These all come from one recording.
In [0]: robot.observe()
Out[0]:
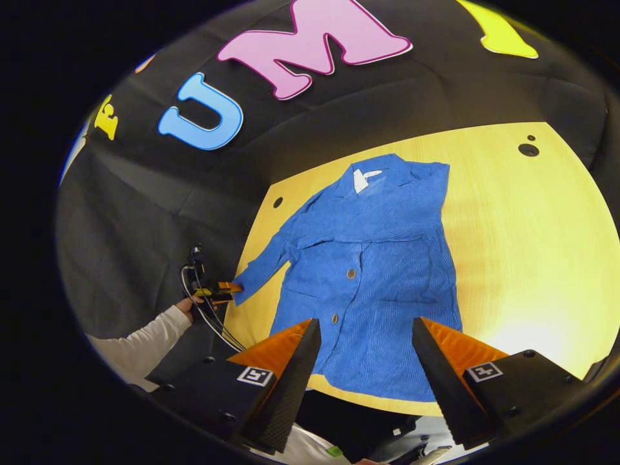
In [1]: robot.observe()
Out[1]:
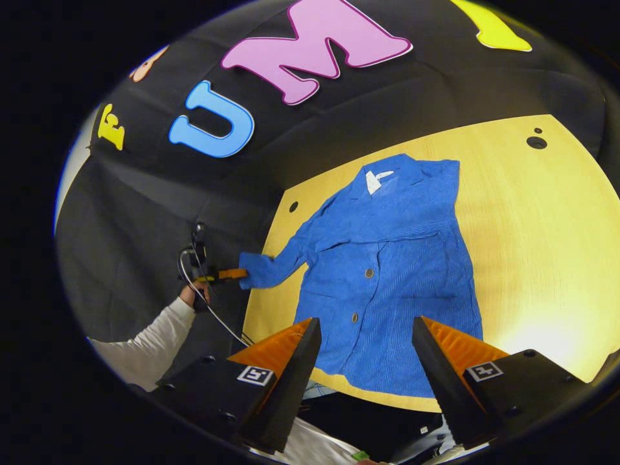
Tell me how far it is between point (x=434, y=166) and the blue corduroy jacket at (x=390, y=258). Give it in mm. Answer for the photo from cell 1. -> About 276 millimetres
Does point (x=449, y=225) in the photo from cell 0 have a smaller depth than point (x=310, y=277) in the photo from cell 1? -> Yes
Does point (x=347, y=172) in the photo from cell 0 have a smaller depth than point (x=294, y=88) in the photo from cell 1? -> No
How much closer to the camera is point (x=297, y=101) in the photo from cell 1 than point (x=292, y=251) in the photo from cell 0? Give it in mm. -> 190 millimetres
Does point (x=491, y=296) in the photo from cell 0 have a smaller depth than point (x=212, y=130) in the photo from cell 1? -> Yes
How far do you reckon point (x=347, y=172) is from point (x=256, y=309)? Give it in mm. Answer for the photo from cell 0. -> About 576 millimetres
